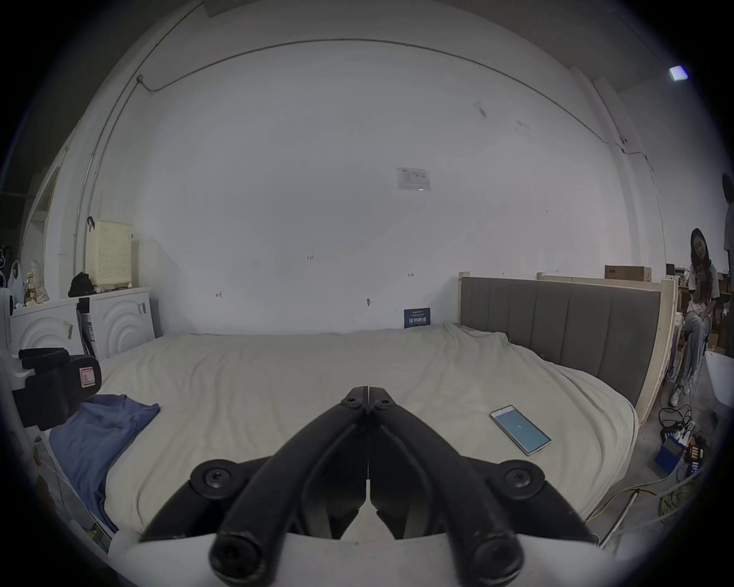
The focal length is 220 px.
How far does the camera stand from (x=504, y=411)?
422 millimetres

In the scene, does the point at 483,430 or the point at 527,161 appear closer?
the point at 483,430

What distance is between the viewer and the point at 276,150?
1.170m

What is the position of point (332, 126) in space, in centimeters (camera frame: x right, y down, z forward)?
(-23.7, -115.0, 119.3)

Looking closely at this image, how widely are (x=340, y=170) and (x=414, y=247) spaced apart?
68.5cm

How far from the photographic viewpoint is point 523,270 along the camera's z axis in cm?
142.0

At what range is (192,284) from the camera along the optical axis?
3.886 ft

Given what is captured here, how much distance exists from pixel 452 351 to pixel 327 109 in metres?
1.708

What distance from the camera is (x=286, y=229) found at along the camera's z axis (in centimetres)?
123.3

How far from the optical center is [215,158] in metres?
1.115

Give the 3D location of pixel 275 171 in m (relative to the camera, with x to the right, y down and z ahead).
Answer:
(-0.593, -0.794, 1.187)

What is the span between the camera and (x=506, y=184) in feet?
4.416

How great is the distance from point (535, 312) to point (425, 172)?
1.119m

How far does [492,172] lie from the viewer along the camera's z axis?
1329 mm

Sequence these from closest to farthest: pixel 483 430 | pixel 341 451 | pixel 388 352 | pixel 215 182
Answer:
pixel 341 451 < pixel 483 430 < pixel 388 352 < pixel 215 182

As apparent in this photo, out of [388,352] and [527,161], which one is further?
[527,161]

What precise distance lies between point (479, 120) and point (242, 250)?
6.886 feet

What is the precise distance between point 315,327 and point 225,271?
698 millimetres

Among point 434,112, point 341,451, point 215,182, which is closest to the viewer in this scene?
point 341,451

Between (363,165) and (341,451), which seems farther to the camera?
(363,165)

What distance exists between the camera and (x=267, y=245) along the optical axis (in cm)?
122.8

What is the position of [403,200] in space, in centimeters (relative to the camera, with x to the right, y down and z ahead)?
(23.1, -59.6, 129.3)

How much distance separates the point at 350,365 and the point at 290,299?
2.201ft
